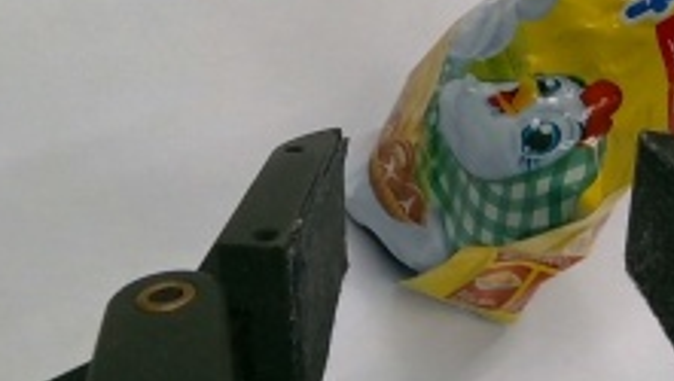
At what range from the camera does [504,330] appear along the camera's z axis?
0.723 feet

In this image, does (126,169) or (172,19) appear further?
(172,19)

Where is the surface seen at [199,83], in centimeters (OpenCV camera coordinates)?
(-4.5, -3.6, 23.0)

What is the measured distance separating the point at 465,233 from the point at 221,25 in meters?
0.12

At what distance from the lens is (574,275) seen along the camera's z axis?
24.2cm

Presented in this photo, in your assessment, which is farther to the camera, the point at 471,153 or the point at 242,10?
the point at 242,10

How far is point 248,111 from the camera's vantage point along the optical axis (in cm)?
23.1

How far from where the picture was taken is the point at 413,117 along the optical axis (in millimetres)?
193

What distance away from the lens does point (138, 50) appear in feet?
0.75

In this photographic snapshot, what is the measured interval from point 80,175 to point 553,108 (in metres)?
0.14

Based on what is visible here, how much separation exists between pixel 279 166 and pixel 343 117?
0.483 feet

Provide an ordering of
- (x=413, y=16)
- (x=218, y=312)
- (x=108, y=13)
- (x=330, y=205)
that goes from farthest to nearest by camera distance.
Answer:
(x=413, y=16) > (x=108, y=13) > (x=330, y=205) > (x=218, y=312)

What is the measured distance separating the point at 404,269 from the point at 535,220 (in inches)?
2.70

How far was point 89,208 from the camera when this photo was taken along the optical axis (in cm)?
19.8

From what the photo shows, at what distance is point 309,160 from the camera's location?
0.10 meters

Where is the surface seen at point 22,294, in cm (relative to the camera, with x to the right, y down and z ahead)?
(-8.0, 2.7, 18.3)

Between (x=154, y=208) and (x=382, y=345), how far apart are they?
0.263 ft

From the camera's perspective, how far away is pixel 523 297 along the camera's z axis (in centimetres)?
19.8

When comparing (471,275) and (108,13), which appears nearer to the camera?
(471,275)

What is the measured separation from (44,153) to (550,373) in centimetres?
17.3

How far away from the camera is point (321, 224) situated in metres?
0.09

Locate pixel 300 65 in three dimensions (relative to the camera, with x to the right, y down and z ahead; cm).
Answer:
(-1.3, -4.6, 24.7)

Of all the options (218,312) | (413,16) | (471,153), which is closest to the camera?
(218,312)
